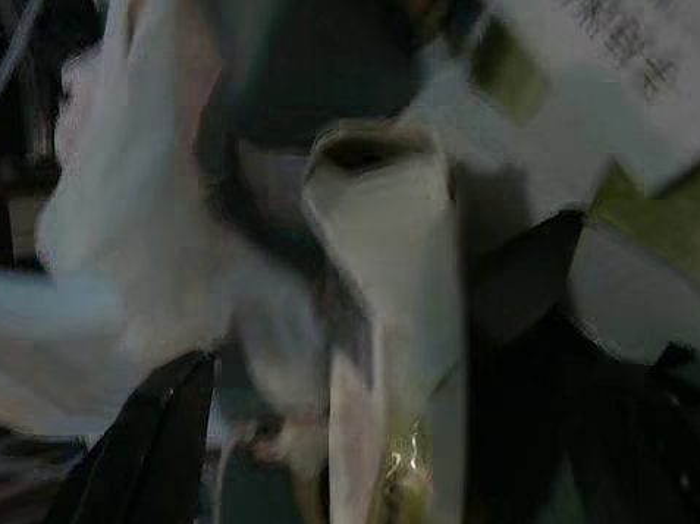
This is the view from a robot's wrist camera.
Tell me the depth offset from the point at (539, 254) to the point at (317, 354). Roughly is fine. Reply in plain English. From the viewpoint, the point at (317, 354) is farther than the point at (539, 254) by approximately 2 inches.
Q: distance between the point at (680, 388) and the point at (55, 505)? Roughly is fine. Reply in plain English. Taking depth into account, the point at (680, 388) and the point at (55, 505) are 4 inches apart.
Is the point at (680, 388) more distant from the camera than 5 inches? no
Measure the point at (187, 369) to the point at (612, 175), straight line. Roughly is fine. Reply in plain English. In the real scene, the point at (187, 369) and the point at (612, 175) are separated by 3 inches, point to point.
